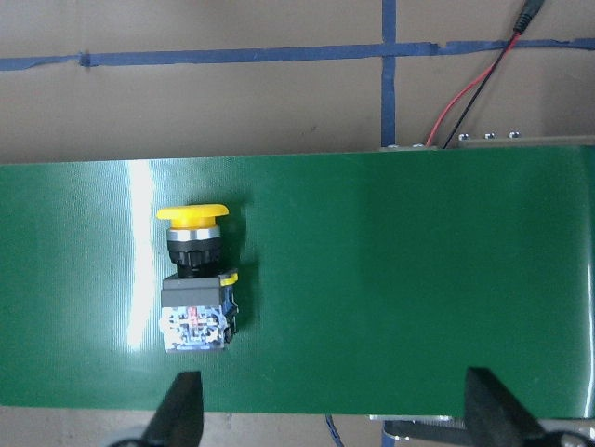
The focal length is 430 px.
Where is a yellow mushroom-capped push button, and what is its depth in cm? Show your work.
Location: (192, 216)
Opposite edges: (157, 216), (218, 216)
Span in pixels = 218 - 157 = 61 px
True span ~ 3.3 cm
Distance = focal length * true span / span in pixels = 430 * 3.3 / 61 = 23.3 cm
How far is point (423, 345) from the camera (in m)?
0.249
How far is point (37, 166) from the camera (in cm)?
27.2
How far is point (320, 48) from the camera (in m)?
0.326
